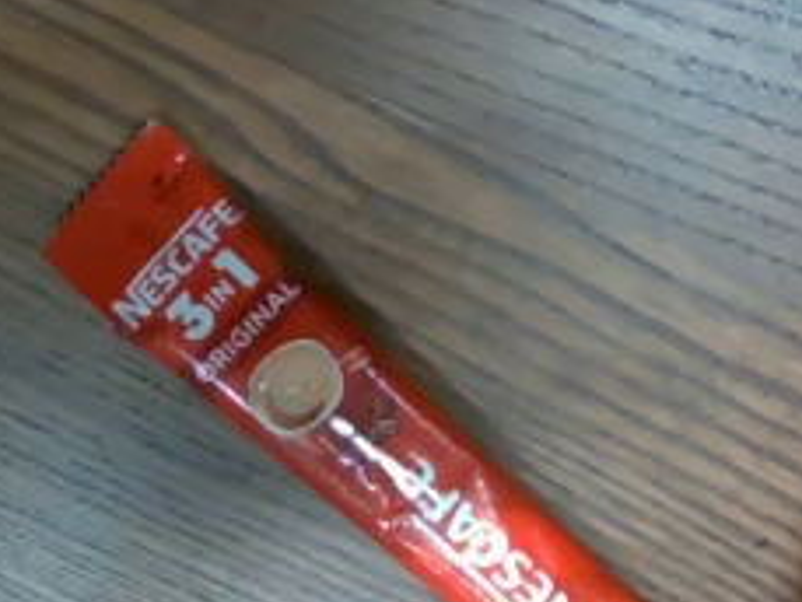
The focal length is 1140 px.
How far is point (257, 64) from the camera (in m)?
0.206
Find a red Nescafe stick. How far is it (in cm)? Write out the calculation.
Position in the image: (162, 250)
Edges: (334, 506), (432, 407)
Apparent span = sqrt((432 - 334)**2 + (506 - 407)**2) = 139 px
Physical span ~ 2.7 cm
Distance from the camera = focal length * physical span / apparent span = 1140 * 2.7 / 139 = 22.1 cm
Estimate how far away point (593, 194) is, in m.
0.207
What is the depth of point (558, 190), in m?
0.207
